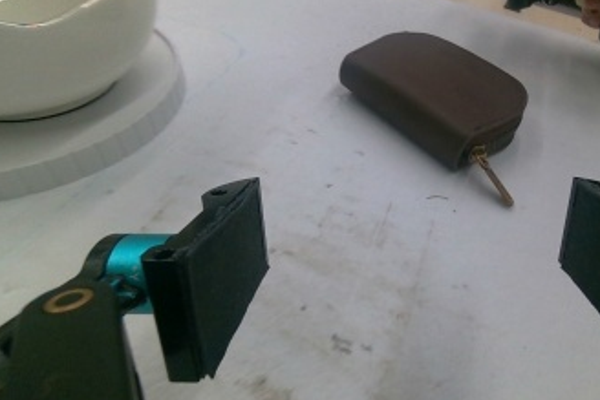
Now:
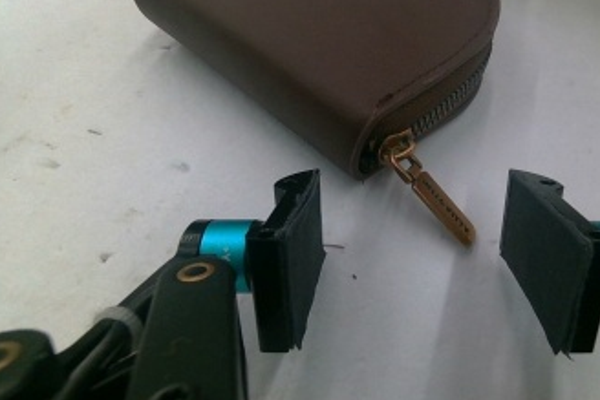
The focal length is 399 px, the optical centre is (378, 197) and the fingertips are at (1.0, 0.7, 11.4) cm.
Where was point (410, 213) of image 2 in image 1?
[480, 190]
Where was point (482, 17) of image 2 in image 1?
[518, 100]
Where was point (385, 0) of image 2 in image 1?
[471, 86]
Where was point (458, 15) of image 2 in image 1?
[507, 98]
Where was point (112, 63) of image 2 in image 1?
[313, 100]
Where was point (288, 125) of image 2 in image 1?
[417, 140]
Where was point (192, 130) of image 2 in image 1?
[362, 137]
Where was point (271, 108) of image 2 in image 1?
[409, 130]
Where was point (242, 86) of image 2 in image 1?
[393, 118]
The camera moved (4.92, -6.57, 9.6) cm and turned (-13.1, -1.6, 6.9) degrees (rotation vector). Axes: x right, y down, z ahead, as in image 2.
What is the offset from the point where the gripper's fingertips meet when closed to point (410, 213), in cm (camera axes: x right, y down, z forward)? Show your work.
Same point in image 1: (480, 190)
Lens distortion: small
Without the rotation = (480, 190) rotated by (13.1, 1.6, -6.9) degrees = (488, 83)
Shift in y = 83 - 213 = -130 px
Pixels from centre = 83 - 197 = -114 px
Depth = (focal length × move down - pixels from centre × move ahead) / shift = (399 × (-6.57) - (-114) × 9.6) / (-130) = (-2621.43 - (-1094.4)) / (-130) = -1527.03 / (-130) = 11.7 cm
Right of the camera = (x - centre x) × depth / focal length = (410 - 378) × 11.7 / 399 = 0.9 cm
Down from the camera = (y - centre y) × depth / focal length = (213 - 197) × 11.7 / 399 = 0.5 cm
Offset = (right, down, depth) - fingertips = (0.9, 0.5, 11.7) - (1.0, 0.7, 11.4) = (-0.1, -0.2, 0.3) cm
Between the fingers? maybe
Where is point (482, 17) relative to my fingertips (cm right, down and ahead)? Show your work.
Same point in image 1: (518, 100)
Lens distortion: small
Without the rotation = (518, 100) rotated by (13.1, 1.6, -6.9) degrees = (525, -25)
Shift in x = 525 - 482 = 43 px
Pixels from centre = 525 - 378 = 147 px
Depth = (focal length × move right - pixels from centre × move ahead) / shift = (399 × 4.92 - 147 × 9.6) / 43 = (1963.08 - 1411.2) / 43 = 551.88 / 43 = 12.8 cm
Right of the camera = (x - centre x) × depth / focal length = (482 - 378) × 12.8 / 399 = 3.3 cm
Down from the camera = (y - centre y) × depth / focal length = (17 - 197) × 12.8 / 399 = -5.8 cm
Offset = (right, down, depth) - fingertips = (3.3, -5.8, 12.8) - (1.0, 0.7, 11.4) = (2.3, -6.5, 1.4) cm
Between the fingers? no
